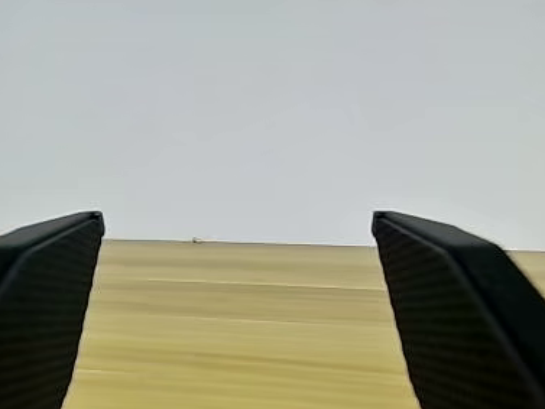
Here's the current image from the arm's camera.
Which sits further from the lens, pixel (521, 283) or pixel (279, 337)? pixel (279, 337)
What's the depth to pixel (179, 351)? ~36.7cm
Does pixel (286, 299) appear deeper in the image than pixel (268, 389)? yes
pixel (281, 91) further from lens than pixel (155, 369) yes
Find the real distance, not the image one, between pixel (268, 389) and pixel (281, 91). ~46.0cm
